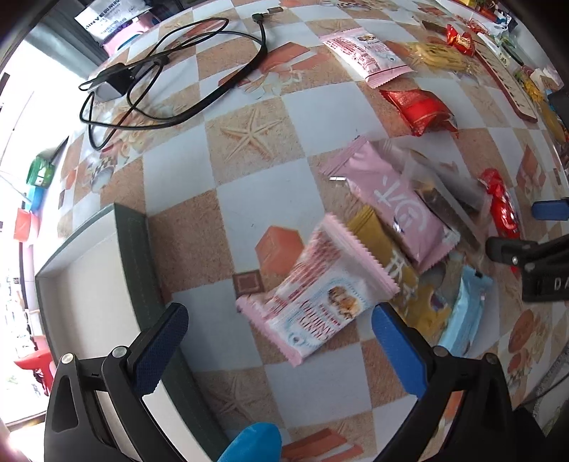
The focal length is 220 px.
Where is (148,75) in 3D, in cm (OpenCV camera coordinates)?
(-20.5, -26.1, 21.9)

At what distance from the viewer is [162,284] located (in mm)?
176

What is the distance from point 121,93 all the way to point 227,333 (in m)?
0.380

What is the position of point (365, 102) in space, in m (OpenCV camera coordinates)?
(0.084, -0.134, 0.168)

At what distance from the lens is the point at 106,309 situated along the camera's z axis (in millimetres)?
180

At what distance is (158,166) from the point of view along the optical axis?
0.191m

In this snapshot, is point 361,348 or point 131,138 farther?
point 131,138

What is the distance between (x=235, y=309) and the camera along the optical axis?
0.165 meters

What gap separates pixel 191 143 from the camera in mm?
188

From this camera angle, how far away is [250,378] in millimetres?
158

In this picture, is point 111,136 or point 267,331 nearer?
point 267,331

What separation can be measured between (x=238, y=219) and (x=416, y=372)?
15.7 centimetres

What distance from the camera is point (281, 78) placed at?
183 mm

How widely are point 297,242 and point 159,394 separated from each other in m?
0.210

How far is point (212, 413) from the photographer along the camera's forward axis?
15.8cm

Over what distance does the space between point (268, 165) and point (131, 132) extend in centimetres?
19.6

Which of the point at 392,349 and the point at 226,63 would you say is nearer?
the point at 392,349
